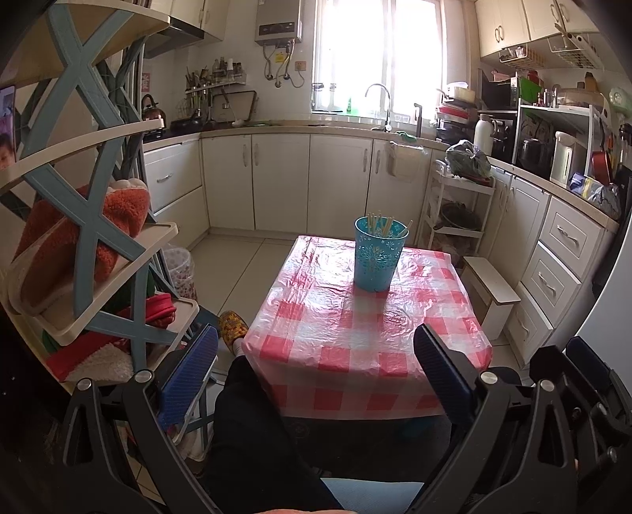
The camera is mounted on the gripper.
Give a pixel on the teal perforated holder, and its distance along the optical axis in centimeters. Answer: (379,259), 54.3 centimetres
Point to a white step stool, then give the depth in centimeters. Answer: (494,292), 85.1 centimetres
